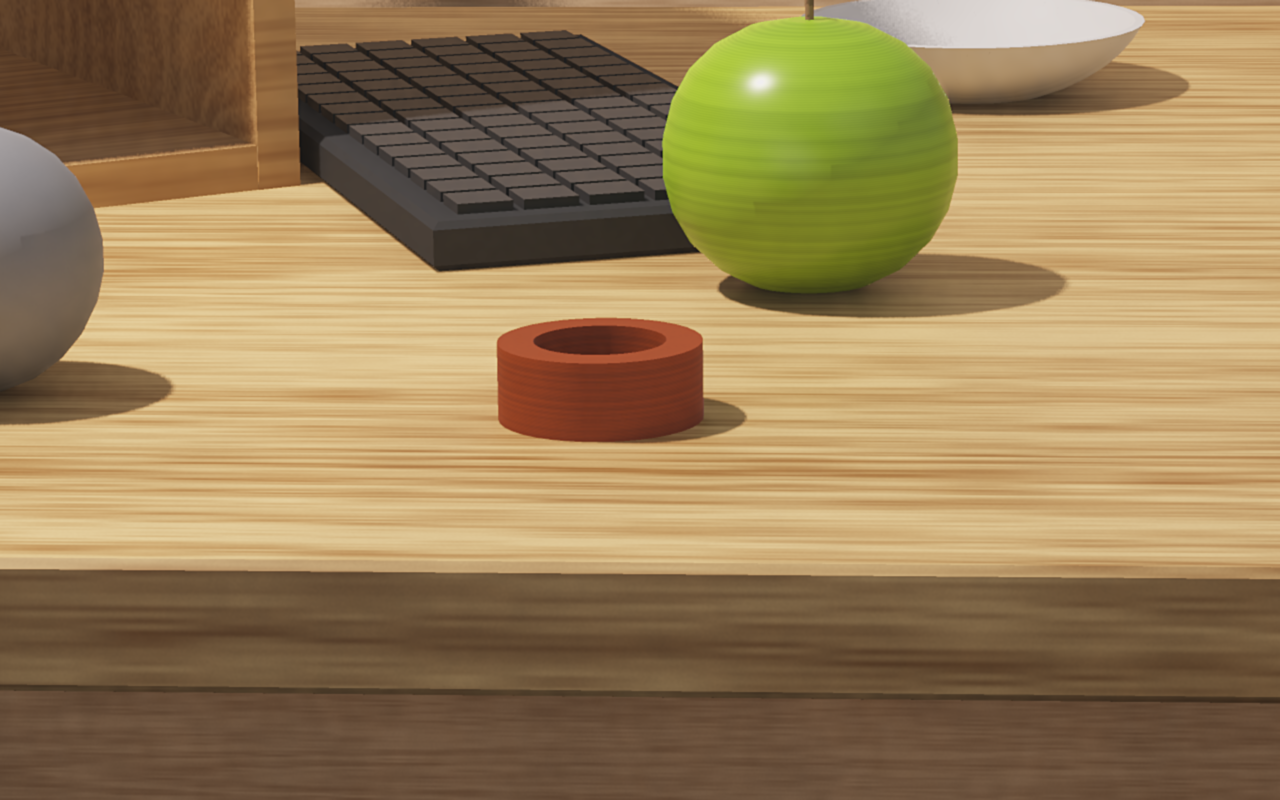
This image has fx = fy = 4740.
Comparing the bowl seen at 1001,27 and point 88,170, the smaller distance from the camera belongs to point 88,170.
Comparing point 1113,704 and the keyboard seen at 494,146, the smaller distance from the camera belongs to the keyboard seen at 494,146.
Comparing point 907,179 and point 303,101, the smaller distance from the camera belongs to point 907,179.
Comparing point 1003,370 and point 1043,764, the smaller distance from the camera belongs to point 1003,370.
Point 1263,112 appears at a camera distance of 1.53 meters.
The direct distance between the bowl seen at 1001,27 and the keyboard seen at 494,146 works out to 0.28 meters.
